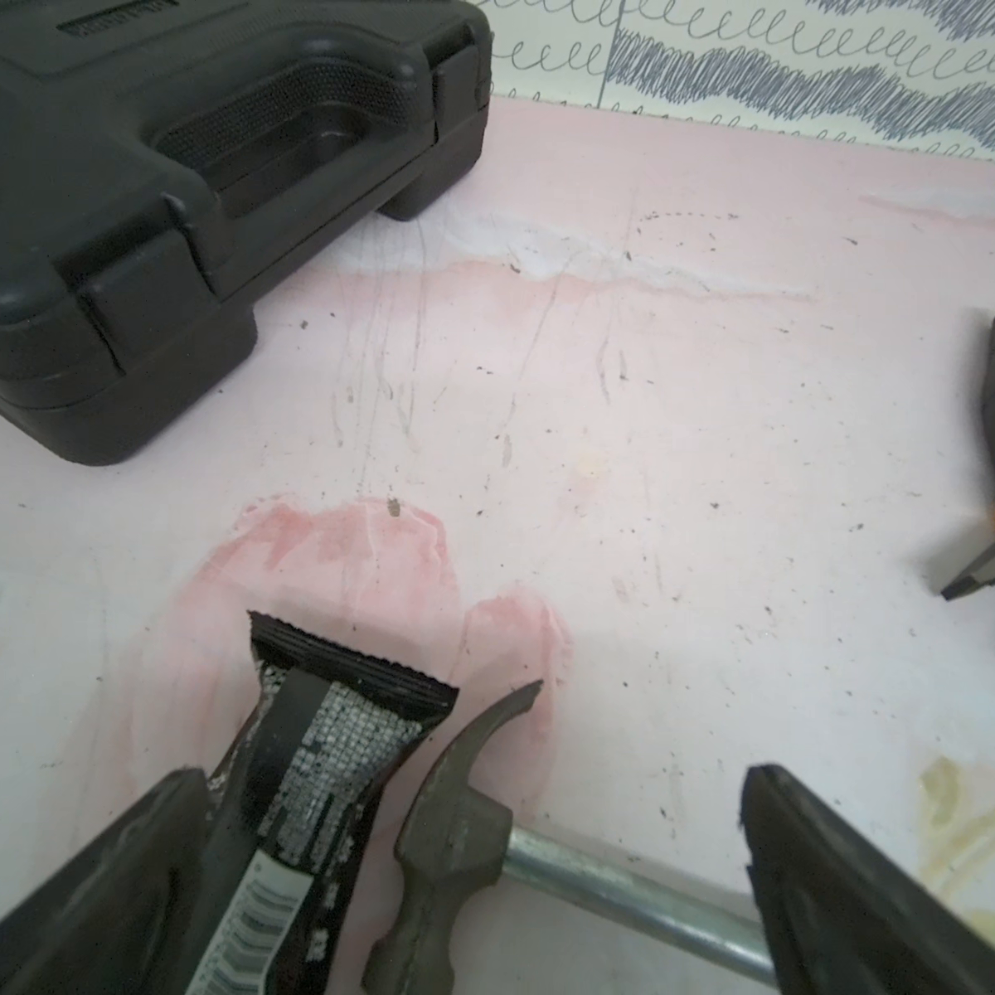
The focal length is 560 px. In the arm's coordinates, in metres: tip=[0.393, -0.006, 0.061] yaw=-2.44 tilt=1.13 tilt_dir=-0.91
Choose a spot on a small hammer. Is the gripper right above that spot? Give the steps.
Small hammer: at (448, 852)
Going straight down, the gripper lands at: (466, 828)
Offset right in the image ≈ -0.004 m
Offset up in the image ≈ -0.005 m
Image right, in the arm's axes = (cos(yaw), sin(yaw)) = (cos(-2.44), sin(-2.44)) = (-0.764, -0.645)
Image up, in the arm's axes = (-sin(yaw), cos(yaw)) = (0.645, -0.764)
Move = offset right × image right + offset up × image up = -0.004 × (-0.764, -0.645) + (-0.005) × (0.645, -0.764) = (0.000, 0.006) m
New position = tip + move = (0.393, -0.006) + (0.000, 0.006) = (0.393, 0.000) m
Distance to move = √(0.000² + 0.006²) = 0.006 m
Lined up (within 0.02 m)? 0.006 < 0.02, so yes
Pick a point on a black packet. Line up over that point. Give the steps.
Black packet: at (311, 776)
Going straight down, the gripper lands at: (466, 828)
Offset right in the image ≈ -0.033 m
Offset up in the image ≈ 0.007 m
Image right, in the arm's axes = (cos(yaw), sin(yaw)) = (cos(-2.44), sin(-2.44)) = (-0.764, -0.645)
Image up, in the arm's axes = (-sin(yaw), cos(yaw)) = (0.645, -0.764)
Move = offset right × image right + offset up × image up = -0.033 × (-0.764, -0.645) + 0.007 × (0.645, -0.764) = (0.030, 0.016) m
New position = tip + move = (0.393, -0.006) + (0.030, 0.016) = (0.423, 0.010) m
Distance to move = √(0.030² + 0.016²) = 0.034 m
Lined up already (within 0.02 m)? 0.034 ≥ 0.02, so no
